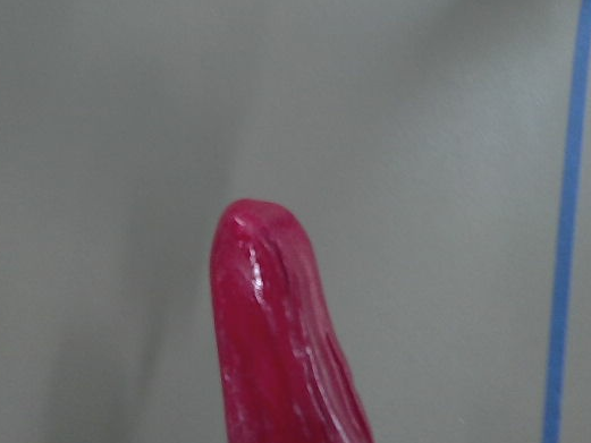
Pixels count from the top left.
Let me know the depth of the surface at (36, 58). That's 261 mm.
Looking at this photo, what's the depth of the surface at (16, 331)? Around 247 mm.
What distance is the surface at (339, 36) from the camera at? Depth: 297 mm.
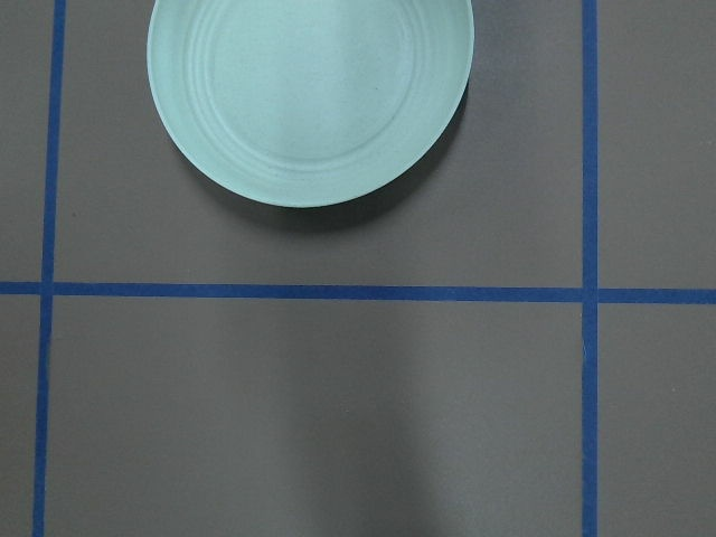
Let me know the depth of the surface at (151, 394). That's 393 mm.
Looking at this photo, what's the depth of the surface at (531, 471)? Around 361 mm.
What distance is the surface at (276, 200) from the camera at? Depth: 355 mm.
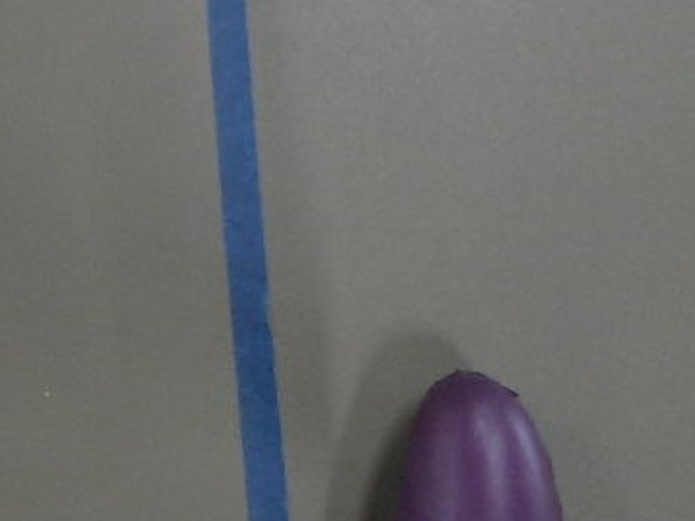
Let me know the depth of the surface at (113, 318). That's 218 mm.
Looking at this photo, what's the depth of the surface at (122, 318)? Around 218 mm.
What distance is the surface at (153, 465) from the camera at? Depth: 217 mm.
